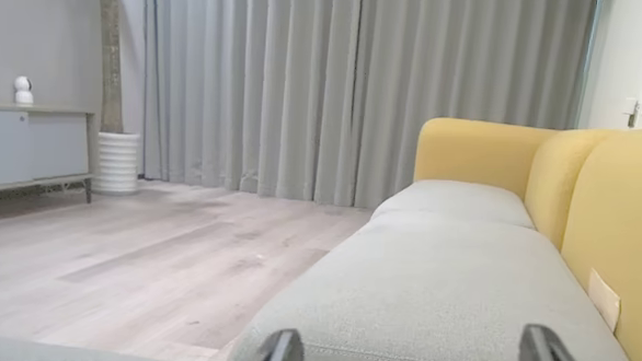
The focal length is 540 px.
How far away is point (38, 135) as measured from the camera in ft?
9.304

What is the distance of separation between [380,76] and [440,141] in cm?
105.9

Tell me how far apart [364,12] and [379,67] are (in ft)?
1.148

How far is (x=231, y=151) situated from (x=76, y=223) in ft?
5.248

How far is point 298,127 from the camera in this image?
401.7 centimetres

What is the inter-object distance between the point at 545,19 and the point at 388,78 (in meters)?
1.065

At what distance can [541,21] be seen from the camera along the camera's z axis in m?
3.556

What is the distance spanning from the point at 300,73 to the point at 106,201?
1525 millimetres

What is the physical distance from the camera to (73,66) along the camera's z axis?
11.930 feet

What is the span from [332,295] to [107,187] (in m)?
3.001

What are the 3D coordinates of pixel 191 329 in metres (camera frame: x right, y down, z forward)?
(-0.364, 0.417, 1.527)

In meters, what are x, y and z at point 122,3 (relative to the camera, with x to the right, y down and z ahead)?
(-1.219, -1.070, 3.894)

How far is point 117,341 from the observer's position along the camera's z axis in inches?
55.61

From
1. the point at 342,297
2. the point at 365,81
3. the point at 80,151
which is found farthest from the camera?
the point at 365,81

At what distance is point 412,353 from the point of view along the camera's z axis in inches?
25.42

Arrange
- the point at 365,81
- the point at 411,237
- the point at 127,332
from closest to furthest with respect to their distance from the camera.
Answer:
the point at 411,237, the point at 127,332, the point at 365,81

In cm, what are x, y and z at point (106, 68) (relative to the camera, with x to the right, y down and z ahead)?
(-123.2, -62.5, 357.8)

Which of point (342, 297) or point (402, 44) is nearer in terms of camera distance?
point (342, 297)

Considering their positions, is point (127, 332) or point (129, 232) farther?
point (129, 232)

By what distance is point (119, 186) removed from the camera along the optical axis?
3530mm

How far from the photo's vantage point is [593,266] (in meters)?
1.096

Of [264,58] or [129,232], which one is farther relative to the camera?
[264,58]

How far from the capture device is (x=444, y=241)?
3.889ft
